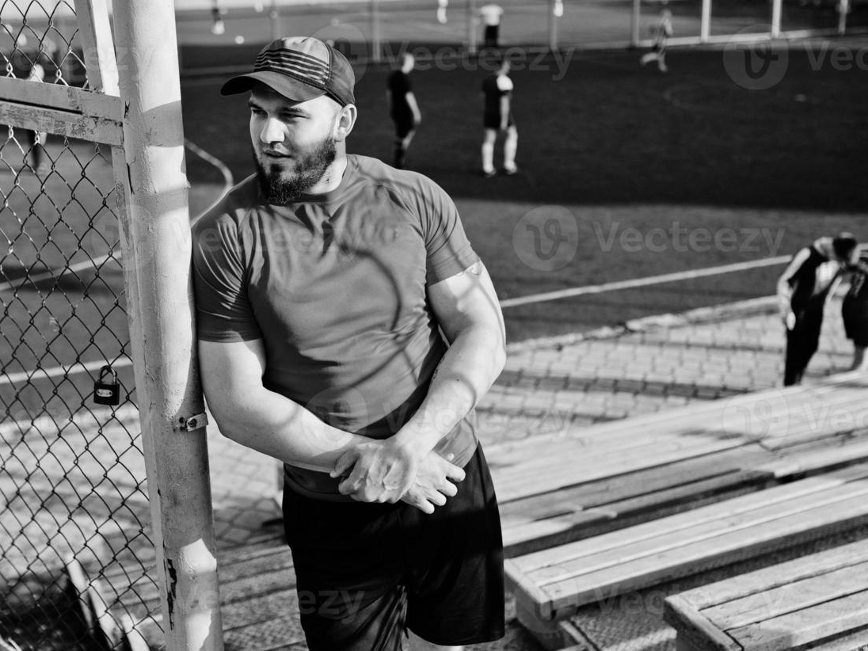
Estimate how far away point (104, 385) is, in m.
2.723
